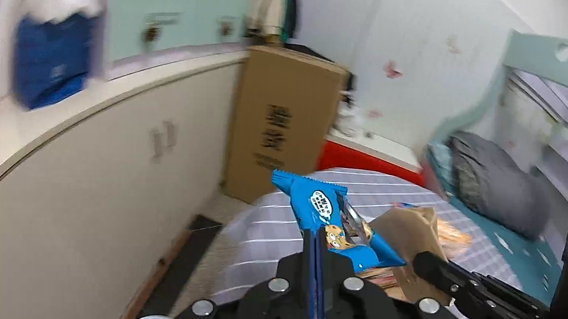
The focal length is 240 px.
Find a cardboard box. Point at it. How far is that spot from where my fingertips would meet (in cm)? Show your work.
Where the fingertips would meet: pixel (310, 237), depth ≈ 13.1 cm
Cardboard box: pixel (288, 92), depth ≈ 99.5 cm
Forward = object depth - fingertip depth = 99.5 - 13.1 = 86.4 cm
Right of the fingertips ≈ -9.6 cm
Down from the fingertips ≈ -38.8 cm
Distance = √(forward² + right² + down²) = √(86.4² + (-9.6)² + (-38.8)²) = 95.2 cm
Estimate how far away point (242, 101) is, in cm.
104.8
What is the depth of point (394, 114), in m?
1.657
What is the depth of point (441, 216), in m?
0.493
